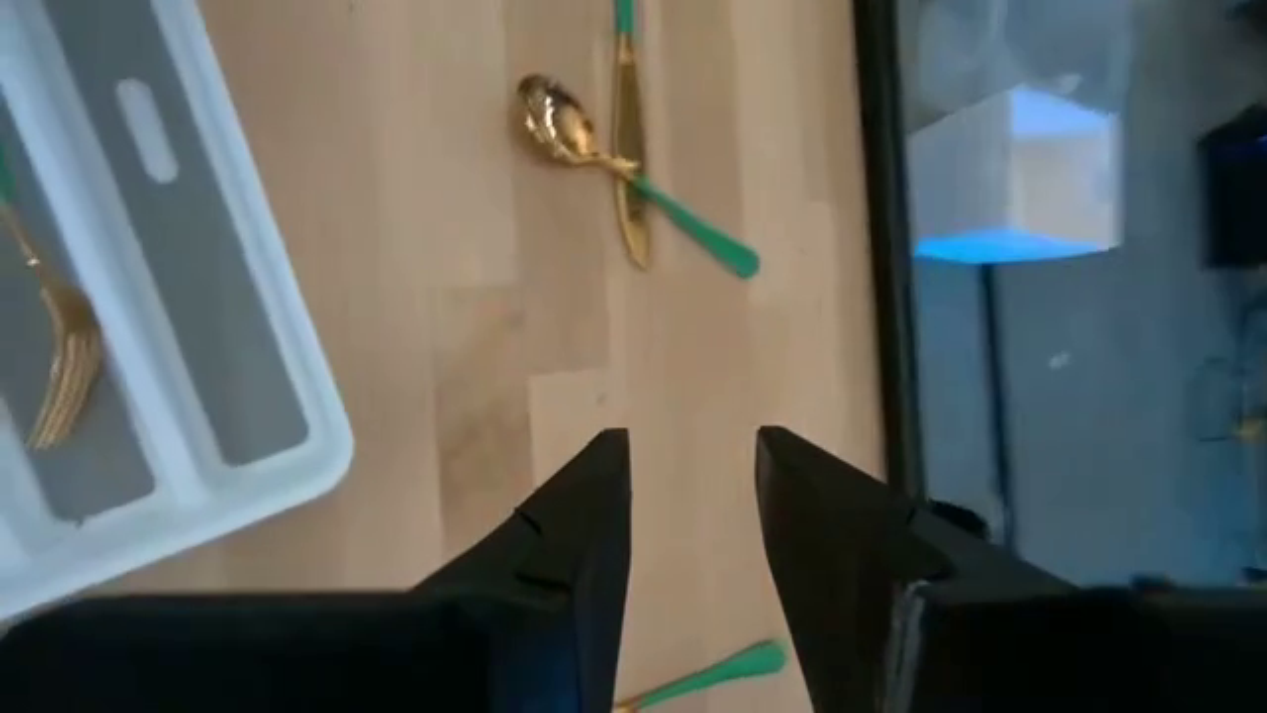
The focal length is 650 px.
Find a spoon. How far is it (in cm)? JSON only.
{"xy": [557, 121], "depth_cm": 33.6}
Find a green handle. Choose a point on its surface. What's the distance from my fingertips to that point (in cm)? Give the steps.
Where the fingertips would meet: at (694, 467), depth ≈ 10.9 cm
Green handle: at (737, 256), depth ≈ 39.3 cm
Ahead = object depth - fingertip depth = 39.3 - 10.9 = 28.4 cm
Right of the fingertips ≈ 5.4 cm
Down from the fingertips ≈ -7.9 cm
Straight-line distance = √(ahead² + right² + down²) = √(28.4² + 5.4² + (-7.9)²) = 30.0 cm
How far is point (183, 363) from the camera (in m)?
0.273
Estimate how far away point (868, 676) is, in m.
0.069
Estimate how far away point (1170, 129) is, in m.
2.187
